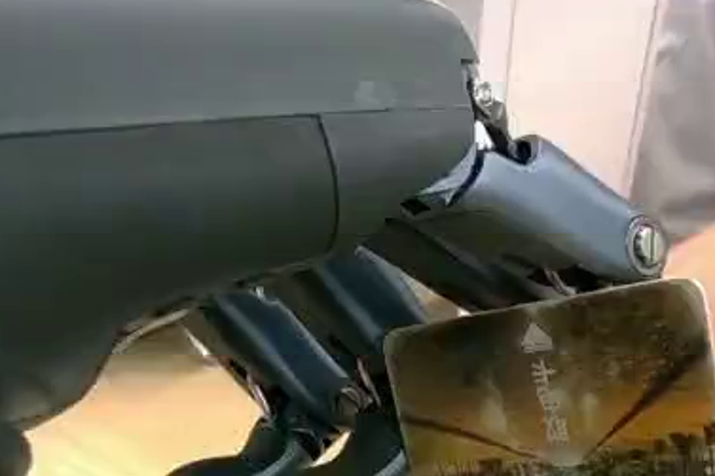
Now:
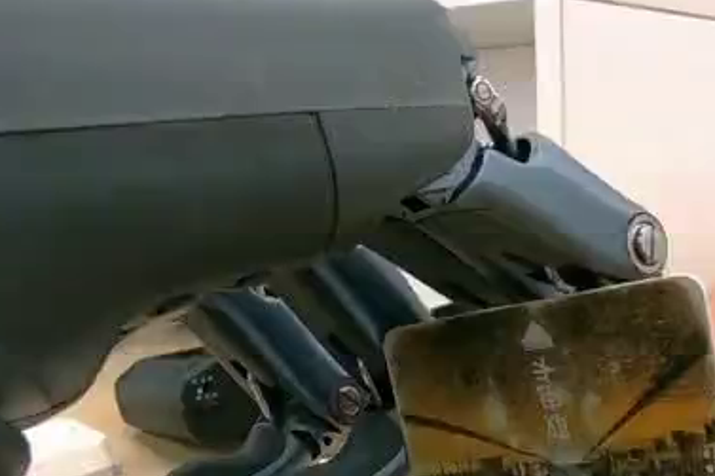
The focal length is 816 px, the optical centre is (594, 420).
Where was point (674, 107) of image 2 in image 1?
[593, 29]
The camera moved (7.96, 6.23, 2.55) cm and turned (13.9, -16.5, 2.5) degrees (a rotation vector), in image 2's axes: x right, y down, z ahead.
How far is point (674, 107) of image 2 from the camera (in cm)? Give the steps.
Same point in image 1: (593, 29)
Lens distortion: small
Corrected for the turn = (593, 29) rotated by (-13.9, 16.5, -2.5) degrees = (813, 238)
Parallax in x = 813 - 674 = 139 px
Pixels from centre = 813 - 594 = 219 px
Depth = (focal length * move right - pixels from centre * move ahead) / parallax = (816 * 7.96 - 219 * 2.55) / 139 = (6495.36 - 558.45) / 139 = 5936.91 / 139 = 42.7 cm
